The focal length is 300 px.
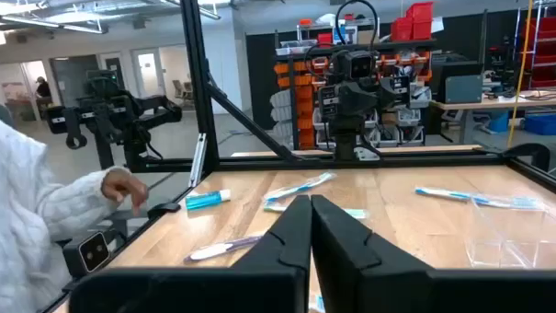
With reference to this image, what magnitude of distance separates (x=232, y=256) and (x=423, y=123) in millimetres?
2178

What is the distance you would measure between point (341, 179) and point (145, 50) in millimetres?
5158

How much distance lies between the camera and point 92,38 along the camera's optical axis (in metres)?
4.745

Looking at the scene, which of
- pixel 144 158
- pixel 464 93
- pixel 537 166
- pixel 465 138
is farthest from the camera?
pixel 465 138

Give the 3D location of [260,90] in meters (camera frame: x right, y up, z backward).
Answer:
(-0.277, 1.035, -4.665)

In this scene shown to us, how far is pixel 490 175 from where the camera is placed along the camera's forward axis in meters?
0.629

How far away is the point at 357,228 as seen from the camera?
2.97 inches

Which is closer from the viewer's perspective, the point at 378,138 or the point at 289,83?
the point at 378,138

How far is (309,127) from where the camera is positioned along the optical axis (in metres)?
2.757

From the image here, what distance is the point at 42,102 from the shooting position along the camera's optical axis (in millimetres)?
4572

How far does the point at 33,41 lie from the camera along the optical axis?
4476 millimetres

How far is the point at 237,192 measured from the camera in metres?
0.657

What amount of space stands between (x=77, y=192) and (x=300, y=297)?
23.63 inches

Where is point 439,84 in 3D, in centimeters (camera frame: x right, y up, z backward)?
(116.9, 52.2, -211.8)

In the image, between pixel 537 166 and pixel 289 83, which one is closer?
pixel 537 166

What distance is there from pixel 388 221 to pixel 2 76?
19.394 ft

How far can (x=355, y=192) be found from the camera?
0.606 metres

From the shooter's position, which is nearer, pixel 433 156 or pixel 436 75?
pixel 433 156

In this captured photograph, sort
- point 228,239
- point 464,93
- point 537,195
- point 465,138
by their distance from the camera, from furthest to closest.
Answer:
point 465,138
point 464,93
point 537,195
point 228,239

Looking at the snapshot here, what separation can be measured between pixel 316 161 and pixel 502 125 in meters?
3.617

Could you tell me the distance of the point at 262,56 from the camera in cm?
453.5

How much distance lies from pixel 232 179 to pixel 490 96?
89.26 inches

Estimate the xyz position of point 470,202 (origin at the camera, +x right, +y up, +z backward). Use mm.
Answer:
(343, -83, -523)
